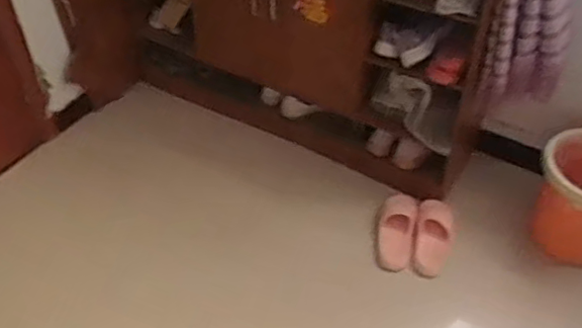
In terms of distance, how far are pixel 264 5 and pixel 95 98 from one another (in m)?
0.739

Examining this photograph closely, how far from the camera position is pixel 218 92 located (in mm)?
2134

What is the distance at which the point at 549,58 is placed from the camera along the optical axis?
4.743 feet

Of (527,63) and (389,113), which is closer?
(527,63)

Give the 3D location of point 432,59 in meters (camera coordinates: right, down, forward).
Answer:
(0.352, -0.260, 1.508)

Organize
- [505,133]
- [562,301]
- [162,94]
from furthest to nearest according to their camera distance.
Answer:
[162,94], [505,133], [562,301]

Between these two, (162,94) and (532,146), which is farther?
(162,94)

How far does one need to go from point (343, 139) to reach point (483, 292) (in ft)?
1.940

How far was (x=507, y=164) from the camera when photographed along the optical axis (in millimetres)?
1916

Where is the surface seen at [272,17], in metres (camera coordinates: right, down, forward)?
(-0.054, -0.417, 1.708)

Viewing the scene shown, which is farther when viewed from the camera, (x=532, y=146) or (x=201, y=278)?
(x=532, y=146)

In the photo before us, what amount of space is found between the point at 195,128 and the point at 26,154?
57.3cm

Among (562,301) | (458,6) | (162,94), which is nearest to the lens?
(458,6)

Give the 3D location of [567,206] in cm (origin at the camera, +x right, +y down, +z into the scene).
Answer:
(73.0, 11.0, 163.7)

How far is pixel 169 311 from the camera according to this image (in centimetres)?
166.4

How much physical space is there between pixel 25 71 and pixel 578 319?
5.767 ft

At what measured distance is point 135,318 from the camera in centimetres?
164.4

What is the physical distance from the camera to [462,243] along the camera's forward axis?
65.77 inches

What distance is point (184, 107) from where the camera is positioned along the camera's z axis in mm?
2051

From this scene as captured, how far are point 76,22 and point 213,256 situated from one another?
0.936 metres

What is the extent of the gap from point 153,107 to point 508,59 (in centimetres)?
110.7

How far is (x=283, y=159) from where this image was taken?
1.965 meters

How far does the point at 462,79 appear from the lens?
151.8 cm
